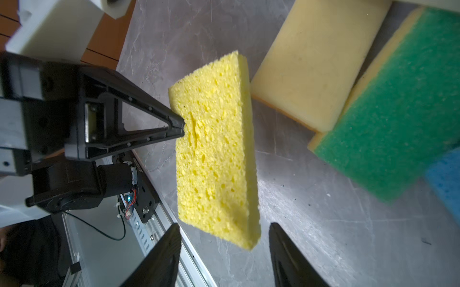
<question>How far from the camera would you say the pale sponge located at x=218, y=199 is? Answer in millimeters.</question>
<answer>119 millimeters or so.</answer>
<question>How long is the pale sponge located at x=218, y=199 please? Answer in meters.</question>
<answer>0.119 meters.</answer>
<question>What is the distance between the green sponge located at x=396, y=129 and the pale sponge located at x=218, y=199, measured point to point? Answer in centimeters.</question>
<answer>Straight line: 14.2 centimeters.</answer>
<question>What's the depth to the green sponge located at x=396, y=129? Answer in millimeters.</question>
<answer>I'd say 120 millimeters.</answer>
